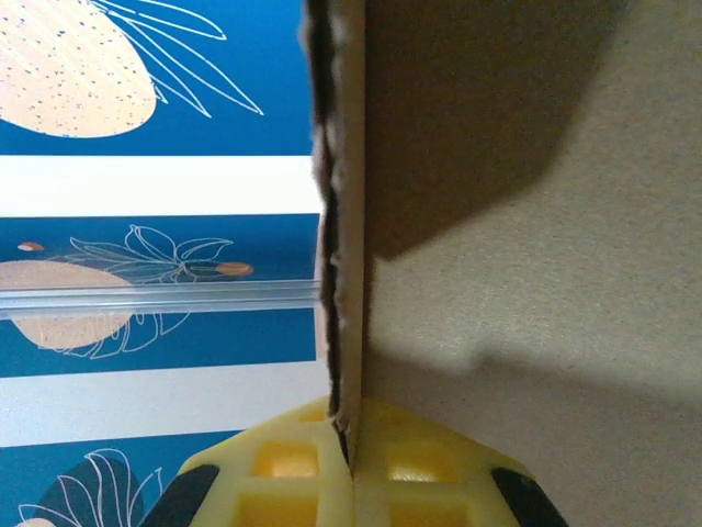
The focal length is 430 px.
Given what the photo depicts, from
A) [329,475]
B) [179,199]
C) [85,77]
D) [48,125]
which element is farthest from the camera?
[179,199]

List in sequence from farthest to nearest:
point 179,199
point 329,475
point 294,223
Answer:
point 294,223 > point 179,199 > point 329,475

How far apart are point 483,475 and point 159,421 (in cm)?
76.3

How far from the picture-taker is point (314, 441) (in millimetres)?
72

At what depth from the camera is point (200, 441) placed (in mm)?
702

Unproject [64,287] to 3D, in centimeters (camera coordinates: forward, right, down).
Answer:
(73.9, -49.2, 4.1)

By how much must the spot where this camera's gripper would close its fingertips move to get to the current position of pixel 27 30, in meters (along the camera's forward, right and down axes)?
(0.197, -0.220, -0.192)

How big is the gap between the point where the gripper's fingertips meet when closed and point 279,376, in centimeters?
69.0

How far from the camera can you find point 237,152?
432mm

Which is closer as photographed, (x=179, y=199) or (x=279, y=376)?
(x=179, y=199)

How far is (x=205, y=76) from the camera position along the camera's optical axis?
1.117 ft

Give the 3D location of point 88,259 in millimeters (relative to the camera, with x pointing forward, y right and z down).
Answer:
(640, -390, -6)

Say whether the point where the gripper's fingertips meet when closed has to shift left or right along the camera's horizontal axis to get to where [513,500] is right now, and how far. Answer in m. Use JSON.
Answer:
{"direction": "right", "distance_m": 0.020}

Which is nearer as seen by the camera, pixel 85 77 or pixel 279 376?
pixel 85 77

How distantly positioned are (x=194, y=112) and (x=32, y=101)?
127mm

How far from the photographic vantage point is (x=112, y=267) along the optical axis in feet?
2.224

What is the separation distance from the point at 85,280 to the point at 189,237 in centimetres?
25.9

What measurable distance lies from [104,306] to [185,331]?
0.151 meters

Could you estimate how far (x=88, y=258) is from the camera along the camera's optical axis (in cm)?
64.0

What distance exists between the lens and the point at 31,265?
0.646 metres

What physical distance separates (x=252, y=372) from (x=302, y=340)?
0.334 feet

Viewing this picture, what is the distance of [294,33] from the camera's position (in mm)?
310

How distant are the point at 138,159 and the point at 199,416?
1.515 feet

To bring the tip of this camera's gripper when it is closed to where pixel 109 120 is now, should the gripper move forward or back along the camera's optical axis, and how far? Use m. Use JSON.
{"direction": "forward", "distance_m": 0.282}

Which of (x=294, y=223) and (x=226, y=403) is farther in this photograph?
(x=226, y=403)

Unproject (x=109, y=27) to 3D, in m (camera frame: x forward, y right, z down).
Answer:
(0.294, -0.165, -0.162)

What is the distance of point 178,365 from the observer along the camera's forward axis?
2.440ft
